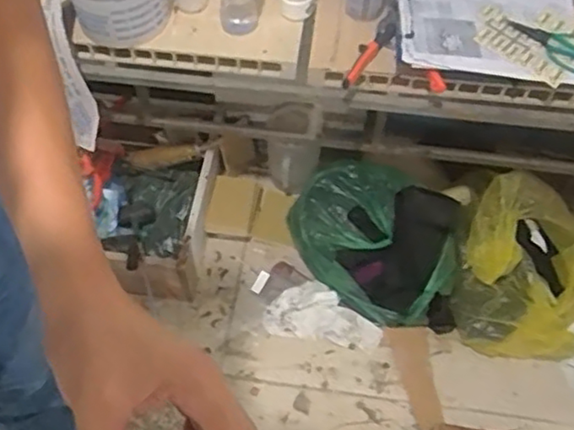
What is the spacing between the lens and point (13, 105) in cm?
35.9

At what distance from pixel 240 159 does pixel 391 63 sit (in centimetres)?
56.6

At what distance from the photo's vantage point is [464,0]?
44.74 inches

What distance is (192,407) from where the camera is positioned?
0.33 m

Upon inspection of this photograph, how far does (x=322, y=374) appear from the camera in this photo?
130.0cm

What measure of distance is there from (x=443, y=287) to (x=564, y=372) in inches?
11.39

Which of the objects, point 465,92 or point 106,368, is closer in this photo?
point 106,368

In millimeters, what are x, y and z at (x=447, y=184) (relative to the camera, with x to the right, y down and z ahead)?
(374, -71, 1521)

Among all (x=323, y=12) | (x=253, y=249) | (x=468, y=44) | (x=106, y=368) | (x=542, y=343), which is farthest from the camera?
(x=253, y=249)

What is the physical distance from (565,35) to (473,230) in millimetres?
421

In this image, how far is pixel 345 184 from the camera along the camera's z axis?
1360 mm

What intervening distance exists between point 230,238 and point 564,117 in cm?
72.7

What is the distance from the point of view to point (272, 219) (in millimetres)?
1534

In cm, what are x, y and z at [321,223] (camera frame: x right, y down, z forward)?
(7.0, 1.7, 134.0)

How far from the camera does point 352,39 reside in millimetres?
1118

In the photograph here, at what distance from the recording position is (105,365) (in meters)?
0.33

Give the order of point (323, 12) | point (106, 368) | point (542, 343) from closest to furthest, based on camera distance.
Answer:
point (106, 368) → point (323, 12) → point (542, 343)

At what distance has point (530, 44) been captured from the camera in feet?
3.54

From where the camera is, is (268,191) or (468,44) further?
(268,191)

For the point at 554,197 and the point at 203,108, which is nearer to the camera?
the point at 554,197

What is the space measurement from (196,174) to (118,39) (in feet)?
1.54

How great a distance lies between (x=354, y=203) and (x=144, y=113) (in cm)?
49.7

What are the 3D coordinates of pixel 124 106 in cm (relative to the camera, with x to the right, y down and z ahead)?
(-35.7, -23.8, 140.9)
